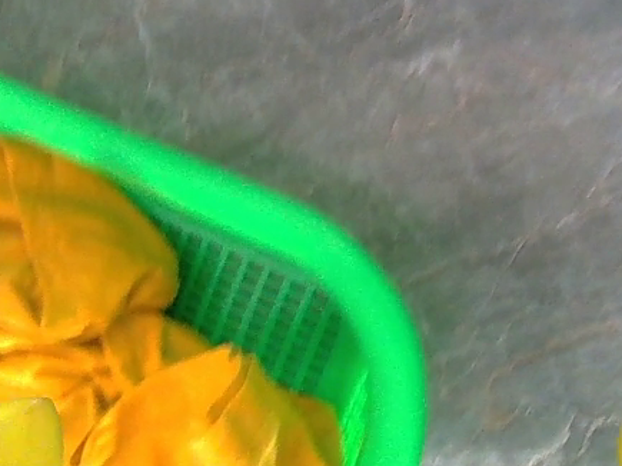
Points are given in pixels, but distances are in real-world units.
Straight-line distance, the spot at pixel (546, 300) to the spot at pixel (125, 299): 7.2in.
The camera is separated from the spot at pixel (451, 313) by 9.9in.
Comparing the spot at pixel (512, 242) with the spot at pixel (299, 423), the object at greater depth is the spot at pixel (512, 242).
